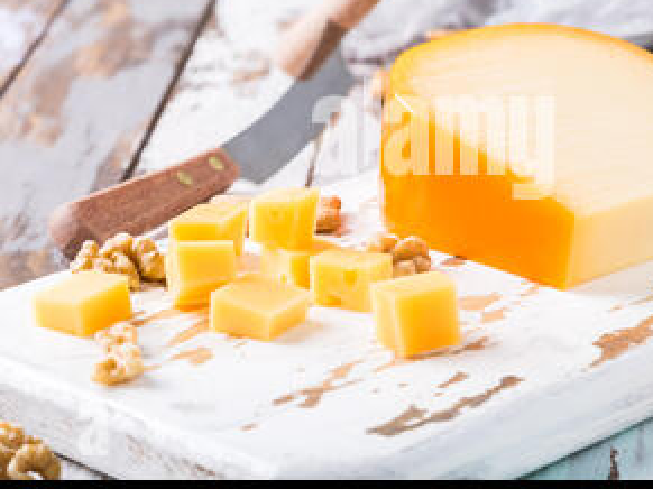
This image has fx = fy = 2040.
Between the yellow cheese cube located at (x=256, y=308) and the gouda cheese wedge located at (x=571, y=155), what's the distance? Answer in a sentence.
Taking depth into account, the yellow cheese cube located at (x=256, y=308) and the gouda cheese wedge located at (x=571, y=155) are 0.116 metres apart.
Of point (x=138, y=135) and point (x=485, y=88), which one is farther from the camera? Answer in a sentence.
Of the pair point (x=485, y=88) and point (x=138, y=135), the one farther out is point (x=138, y=135).
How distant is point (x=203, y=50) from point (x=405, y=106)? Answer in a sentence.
The distance from point (x=405, y=106) to point (x=203, y=50) is 0.278 metres.
